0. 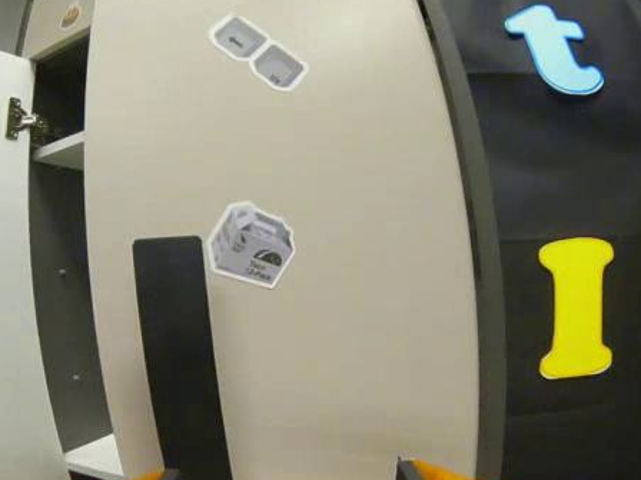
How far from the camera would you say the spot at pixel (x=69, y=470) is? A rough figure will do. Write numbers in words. four hundred forty-nine millimetres
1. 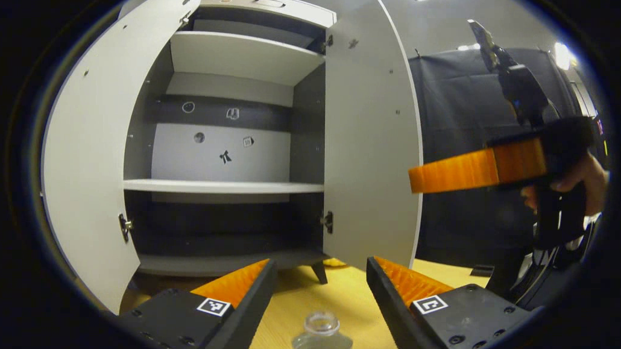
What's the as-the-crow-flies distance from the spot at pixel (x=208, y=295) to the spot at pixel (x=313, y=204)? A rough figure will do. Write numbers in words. four hundred seventy-three millimetres
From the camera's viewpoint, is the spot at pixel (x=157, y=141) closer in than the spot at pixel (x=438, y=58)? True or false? true
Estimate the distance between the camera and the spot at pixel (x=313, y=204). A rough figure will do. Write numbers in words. five hundred forty-eight millimetres
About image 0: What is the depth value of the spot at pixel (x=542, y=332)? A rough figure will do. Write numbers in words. eight hundred thirty-three millimetres
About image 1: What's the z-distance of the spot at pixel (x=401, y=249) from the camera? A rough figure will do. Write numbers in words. two hundred seventy-six millimetres
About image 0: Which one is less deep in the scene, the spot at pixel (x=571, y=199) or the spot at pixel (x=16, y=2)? the spot at pixel (x=571, y=199)
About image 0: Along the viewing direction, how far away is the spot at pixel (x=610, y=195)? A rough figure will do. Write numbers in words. eight hundred thirteen millimetres
